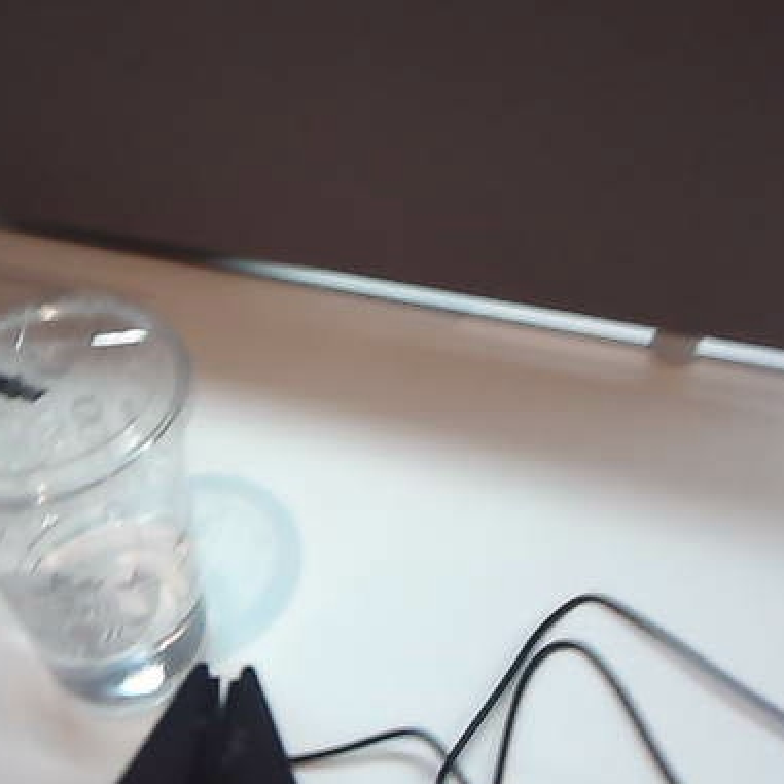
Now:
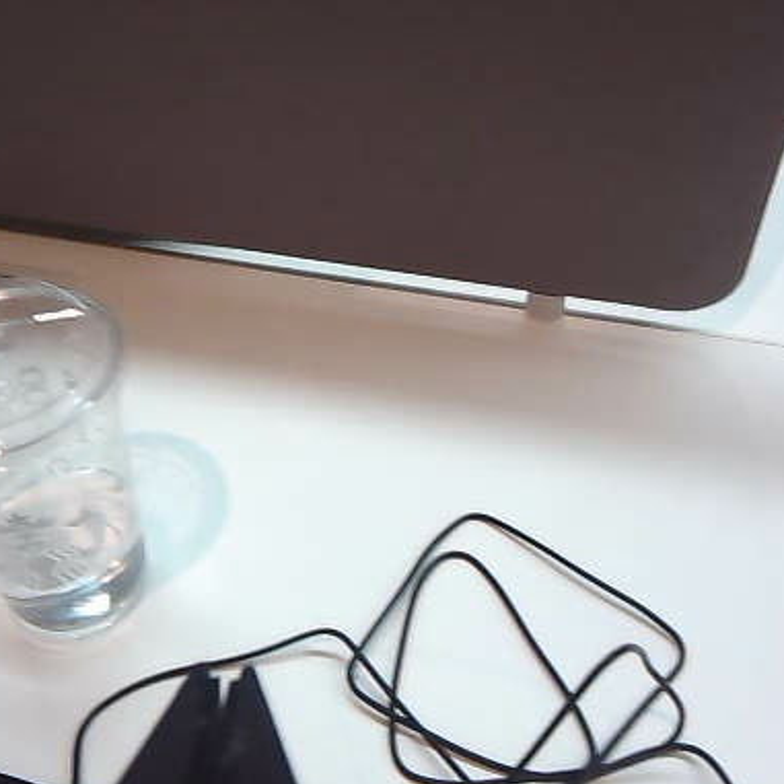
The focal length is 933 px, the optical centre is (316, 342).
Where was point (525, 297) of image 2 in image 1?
[651, 335]
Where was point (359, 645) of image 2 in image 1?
[449, 751]
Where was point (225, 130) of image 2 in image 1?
[317, 141]
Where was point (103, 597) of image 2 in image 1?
[155, 670]
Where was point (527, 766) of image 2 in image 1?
out of view
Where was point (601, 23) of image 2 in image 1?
[775, 21]
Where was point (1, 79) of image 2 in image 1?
[77, 80]
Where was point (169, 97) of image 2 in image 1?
[257, 103]
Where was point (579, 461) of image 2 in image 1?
[717, 539]
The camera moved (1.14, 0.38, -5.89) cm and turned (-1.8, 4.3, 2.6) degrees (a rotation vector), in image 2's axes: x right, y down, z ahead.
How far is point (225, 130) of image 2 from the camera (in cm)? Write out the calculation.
Same point in image 1: (317, 141)
Lens distortion: small
Corrected for the turn = (317, 141) rotated by (1.8, -4.3, -2.6) degrees = (237, 111)
Parallax in y = 111 − 130 = -19 px
Pixels from centre = 111 − 342 = -231 px
Depth = (focal length × move down − pixels from centre × move ahead) ÷ parallax = (933 × 0.38 − (-231) × (-5.89)) ÷ (-19) = (354.54 − 1360.59) ÷ (-19) = -1006.05 ÷ (-19) = 52.9 cm
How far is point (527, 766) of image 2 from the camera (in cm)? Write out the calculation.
Same point in image 1: out of view, so can't triangulate
Estimated depth ≈ 37.4 cm
